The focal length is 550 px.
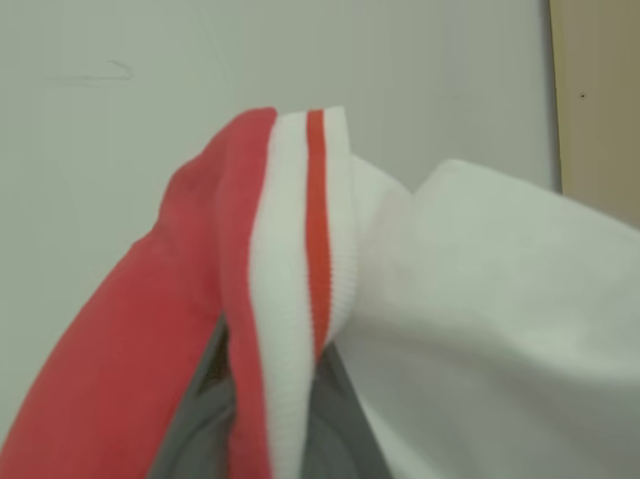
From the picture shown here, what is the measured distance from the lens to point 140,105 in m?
0.45

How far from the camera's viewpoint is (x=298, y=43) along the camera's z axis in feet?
1.80

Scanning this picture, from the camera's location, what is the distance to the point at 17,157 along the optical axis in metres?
0.40

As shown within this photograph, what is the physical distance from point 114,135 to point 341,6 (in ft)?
0.92

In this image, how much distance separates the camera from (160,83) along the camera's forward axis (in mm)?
464

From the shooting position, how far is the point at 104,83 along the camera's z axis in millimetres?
437

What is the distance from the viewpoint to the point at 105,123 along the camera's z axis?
1.436 ft

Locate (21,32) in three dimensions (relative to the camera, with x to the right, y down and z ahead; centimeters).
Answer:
(-22.7, -15.9, 40.4)

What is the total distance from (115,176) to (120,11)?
0.439 feet

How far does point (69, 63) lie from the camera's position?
0.42 metres

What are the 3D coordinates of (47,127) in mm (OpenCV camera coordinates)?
(-213, -89, 413)

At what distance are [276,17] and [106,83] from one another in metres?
0.18

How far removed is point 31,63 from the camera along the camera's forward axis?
1.338 feet

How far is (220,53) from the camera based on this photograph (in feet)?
1.63

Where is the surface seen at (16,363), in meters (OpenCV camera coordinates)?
(-0.243, 0.099, 0.402)
